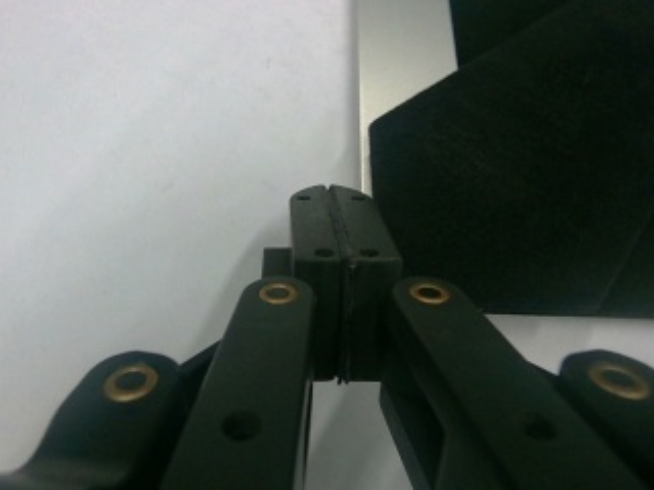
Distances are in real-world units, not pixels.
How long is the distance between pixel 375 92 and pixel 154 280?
8.2cm

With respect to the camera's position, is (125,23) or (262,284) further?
(125,23)

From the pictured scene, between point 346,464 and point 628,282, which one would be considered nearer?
point 346,464

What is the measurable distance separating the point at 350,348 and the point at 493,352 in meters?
0.03

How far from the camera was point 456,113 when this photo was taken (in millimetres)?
124

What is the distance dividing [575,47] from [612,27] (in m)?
0.02

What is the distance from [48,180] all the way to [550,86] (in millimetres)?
142

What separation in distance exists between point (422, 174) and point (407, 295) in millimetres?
46

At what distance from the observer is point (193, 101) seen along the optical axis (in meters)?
0.13

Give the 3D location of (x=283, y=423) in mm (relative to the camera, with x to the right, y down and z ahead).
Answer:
(-5, 21, 51)

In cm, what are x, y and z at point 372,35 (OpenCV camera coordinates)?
(1.4, -6.6, 14.0)

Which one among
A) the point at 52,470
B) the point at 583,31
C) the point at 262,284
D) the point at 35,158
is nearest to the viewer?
the point at 52,470

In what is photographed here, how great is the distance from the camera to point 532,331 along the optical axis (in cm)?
10.2

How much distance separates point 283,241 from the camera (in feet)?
0.37

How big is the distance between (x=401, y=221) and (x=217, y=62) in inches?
2.96

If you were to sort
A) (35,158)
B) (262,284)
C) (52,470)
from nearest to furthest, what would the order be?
(52,470) < (262,284) < (35,158)

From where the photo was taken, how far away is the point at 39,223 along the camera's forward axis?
0.11 meters

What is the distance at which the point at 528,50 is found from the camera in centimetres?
13.5

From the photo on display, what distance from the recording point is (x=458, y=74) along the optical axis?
13.3 cm

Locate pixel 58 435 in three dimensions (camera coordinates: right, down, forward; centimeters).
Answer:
(-3.1, 2.2, 4.9)

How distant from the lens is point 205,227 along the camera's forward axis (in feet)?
0.37

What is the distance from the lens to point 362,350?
0.08 m

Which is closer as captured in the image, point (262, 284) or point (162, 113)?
point (262, 284)
